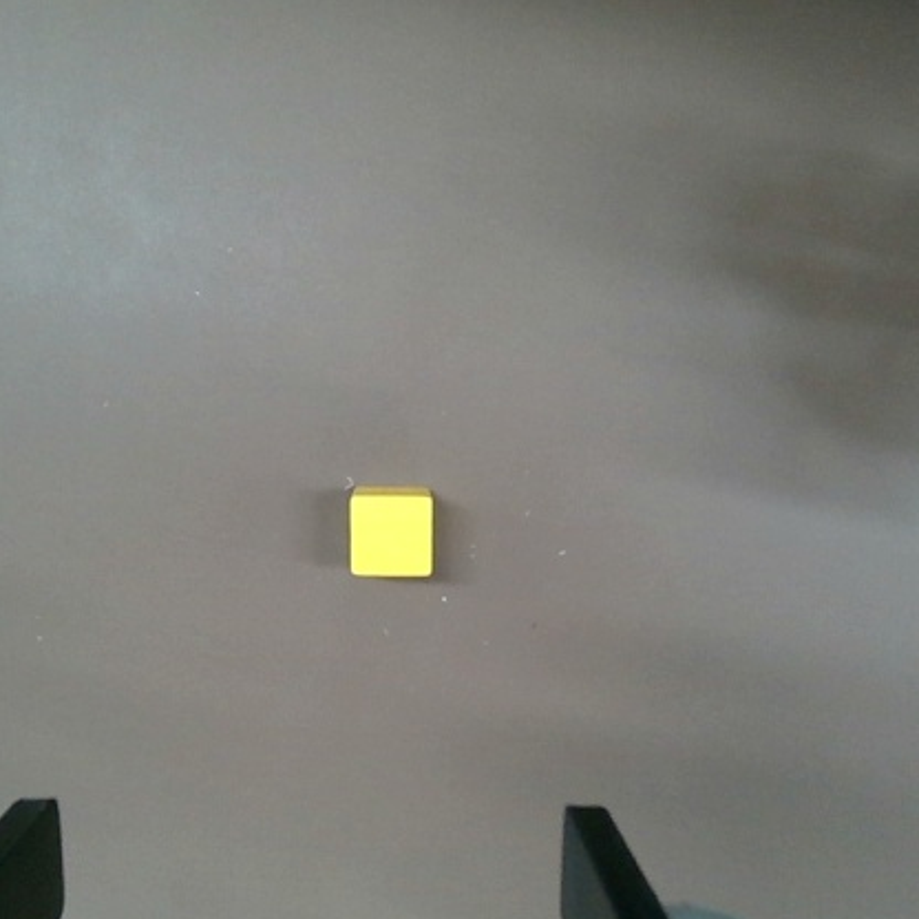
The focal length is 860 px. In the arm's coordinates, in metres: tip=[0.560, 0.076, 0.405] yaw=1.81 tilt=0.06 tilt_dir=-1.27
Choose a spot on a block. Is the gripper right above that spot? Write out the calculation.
Block: at (389, 533)
Spot straight below the gripper: (390, 542)
Gap right in the image ~ 0.000 m
Gap up in the image ~ 0.006 m
Image right, in the arm's axes = (cos(yaw), sin(yaw)) = (cos(1.81), sin(1.81)) = (-0.237, 0.972)
Image up, in the arm's axes = (-sin(yaw), cos(yaw)) = (-0.972, -0.237)
Move = gap right * image right + gap up * image up = 0.000 * (-0.237, 0.972) + 0.006 * (-0.972, -0.237) = (-0.006, -0.001) m
New position = tip + move = (0.560, 0.076) + (-0.006, -0.001) = (0.554, 0.075) m
Length of the move = sqrt((-0.006)**2 + (-0.001)**2) = 0.006 m
Lined up (within 0.02 m)? 0.006 < 0.02, so yes
